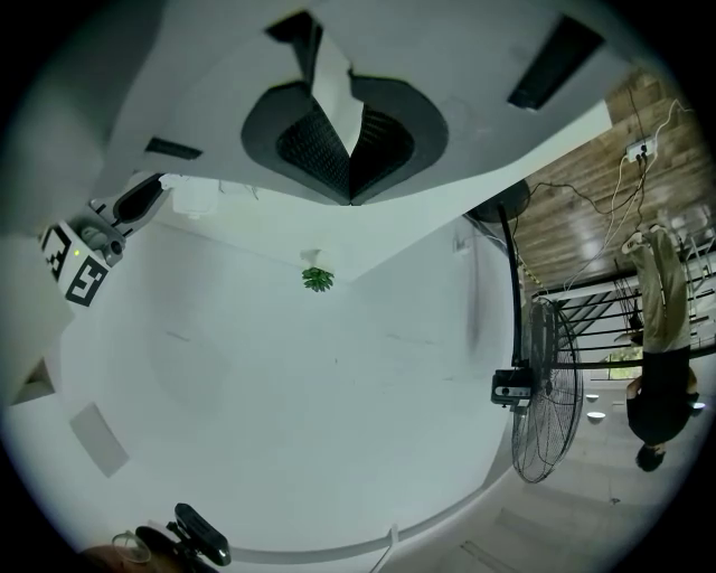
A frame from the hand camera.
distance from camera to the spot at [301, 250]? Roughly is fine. 0.38 meters
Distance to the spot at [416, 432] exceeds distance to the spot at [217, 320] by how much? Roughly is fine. 0.16 meters
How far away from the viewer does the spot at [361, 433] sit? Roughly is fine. 0.47 meters
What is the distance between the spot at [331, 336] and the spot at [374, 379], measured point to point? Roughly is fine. 0.21 meters
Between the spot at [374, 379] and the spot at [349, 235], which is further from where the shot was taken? The spot at [374, 379]
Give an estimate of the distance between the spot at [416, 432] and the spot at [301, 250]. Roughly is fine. 0.81 meters
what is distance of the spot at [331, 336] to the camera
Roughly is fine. 0.50 meters
